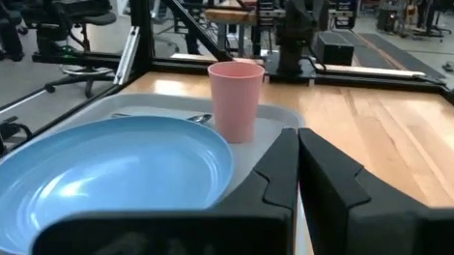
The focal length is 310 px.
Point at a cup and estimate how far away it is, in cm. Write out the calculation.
Location: (241, 100)
Edge pixels: (236, 62), (236, 143)
Apparent size = 143 − 62 = 81 px
Actual size ≈ 12.5 cm
Distance = focal length × actual size / apparent size = 310 × 12.5 / 81 = 47.8 cm
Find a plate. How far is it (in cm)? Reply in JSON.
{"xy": [134, 163], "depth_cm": 39.0}
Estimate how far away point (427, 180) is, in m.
0.415
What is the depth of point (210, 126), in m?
0.521
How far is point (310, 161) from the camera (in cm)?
8.9
